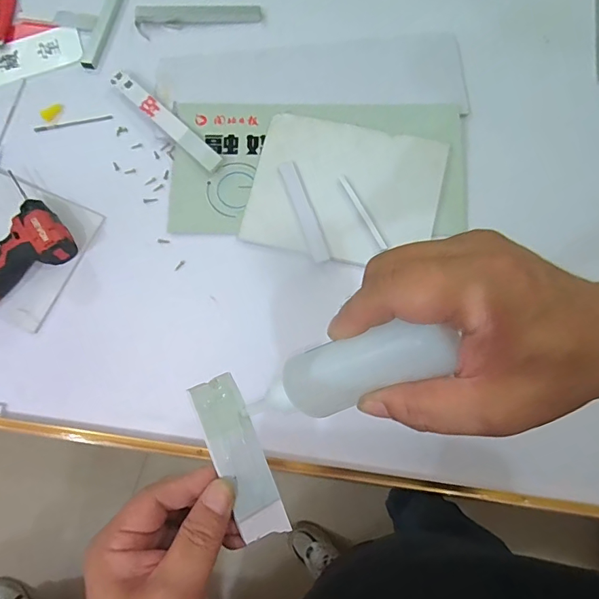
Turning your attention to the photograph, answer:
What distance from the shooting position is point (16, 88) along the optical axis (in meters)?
0.867

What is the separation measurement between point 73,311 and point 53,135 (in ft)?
1.174

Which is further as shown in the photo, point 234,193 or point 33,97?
point 33,97

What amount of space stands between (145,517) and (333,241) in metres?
0.528

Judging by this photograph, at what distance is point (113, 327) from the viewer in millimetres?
699

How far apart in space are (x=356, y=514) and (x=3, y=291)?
44.88 inches

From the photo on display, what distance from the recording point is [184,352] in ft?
2.259

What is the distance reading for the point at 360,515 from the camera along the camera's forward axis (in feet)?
4.338

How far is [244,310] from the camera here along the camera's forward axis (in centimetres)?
69.6

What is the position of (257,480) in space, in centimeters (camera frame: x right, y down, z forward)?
(-2.7, 11.5, 27.1)

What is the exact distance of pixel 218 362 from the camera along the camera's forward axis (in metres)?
0.680

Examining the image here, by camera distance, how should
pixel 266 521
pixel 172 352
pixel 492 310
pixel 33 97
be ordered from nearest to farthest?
pixel 492 310 < pixel 266 521 < pixel 172 352 < pixel 33 97

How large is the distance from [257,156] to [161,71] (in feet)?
0.924

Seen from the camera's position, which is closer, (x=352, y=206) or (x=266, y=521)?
(x=266, y=521)

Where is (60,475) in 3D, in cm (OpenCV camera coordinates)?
(-84.1, 61.7, 147.6)

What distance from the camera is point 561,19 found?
36.21 inches

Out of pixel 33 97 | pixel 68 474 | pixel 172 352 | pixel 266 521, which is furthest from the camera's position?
pixel 68 474

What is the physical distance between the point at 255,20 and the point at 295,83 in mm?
153

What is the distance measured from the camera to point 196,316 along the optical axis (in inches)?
27.65

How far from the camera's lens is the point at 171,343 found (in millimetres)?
693

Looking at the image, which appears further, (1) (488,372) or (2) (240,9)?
(2) (240,9)

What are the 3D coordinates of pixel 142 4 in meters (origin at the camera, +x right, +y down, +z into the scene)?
(-0.322, -0.606, 0.905)

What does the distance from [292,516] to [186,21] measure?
1357mm
